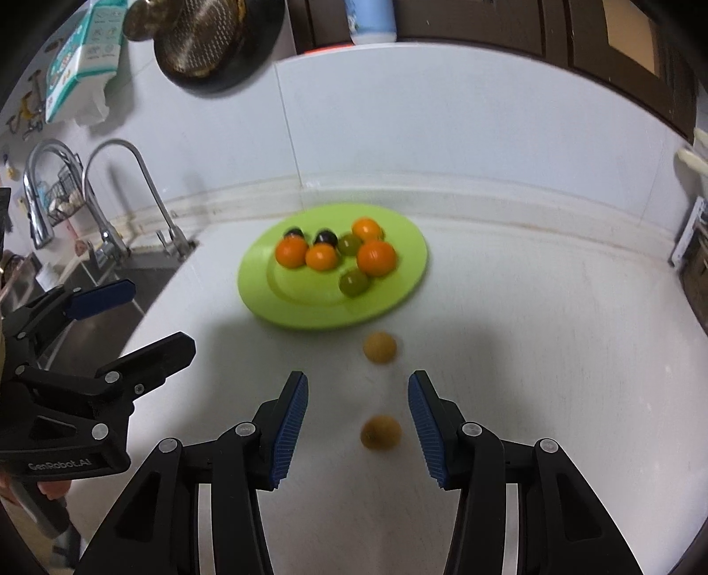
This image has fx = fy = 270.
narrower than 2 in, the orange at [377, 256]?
Yes

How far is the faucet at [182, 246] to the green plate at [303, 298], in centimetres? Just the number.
29.3

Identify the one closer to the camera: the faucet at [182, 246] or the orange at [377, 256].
orange

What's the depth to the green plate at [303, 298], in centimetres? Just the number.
27.7

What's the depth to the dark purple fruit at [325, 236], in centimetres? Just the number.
30.3

